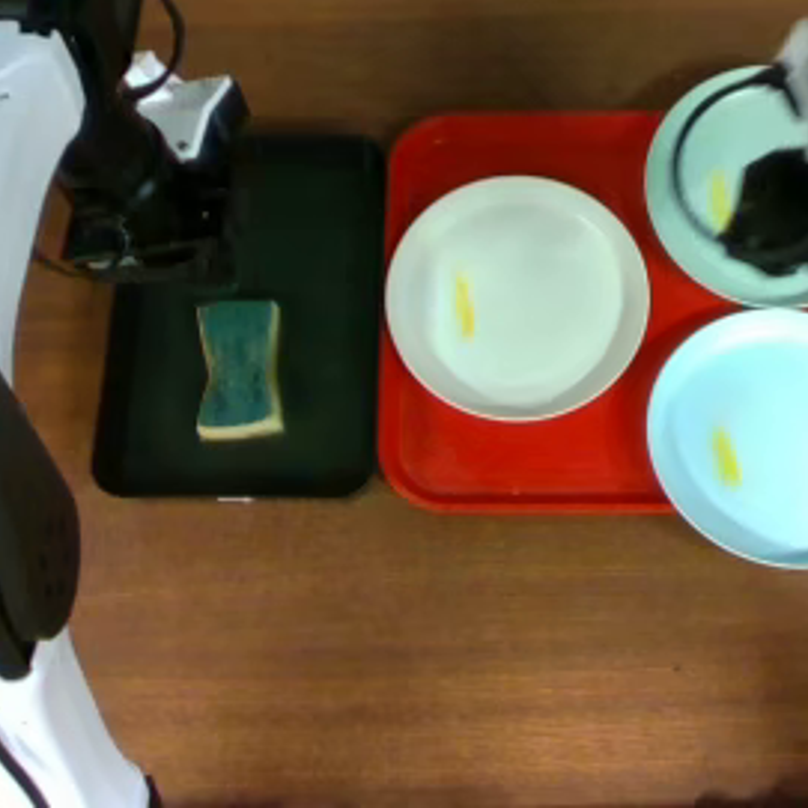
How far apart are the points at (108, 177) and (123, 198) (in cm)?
1.5
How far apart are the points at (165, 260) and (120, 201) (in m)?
0.06
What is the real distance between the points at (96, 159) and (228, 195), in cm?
7.9
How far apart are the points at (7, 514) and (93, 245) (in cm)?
29.5
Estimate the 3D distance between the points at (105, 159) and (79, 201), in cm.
3.6
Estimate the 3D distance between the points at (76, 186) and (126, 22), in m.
0.09
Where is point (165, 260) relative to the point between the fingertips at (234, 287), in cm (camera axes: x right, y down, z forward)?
-2.3, -1.6, -7.8
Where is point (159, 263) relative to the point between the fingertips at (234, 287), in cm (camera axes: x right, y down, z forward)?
-2.5, -1.4, -8.1
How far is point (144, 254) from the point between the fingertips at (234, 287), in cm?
10.0
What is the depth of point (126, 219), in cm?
71.7
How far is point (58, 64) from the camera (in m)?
0.58
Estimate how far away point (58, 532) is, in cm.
52.6
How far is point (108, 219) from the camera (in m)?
0.71
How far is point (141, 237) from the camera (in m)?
0.73
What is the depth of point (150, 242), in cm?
73.6
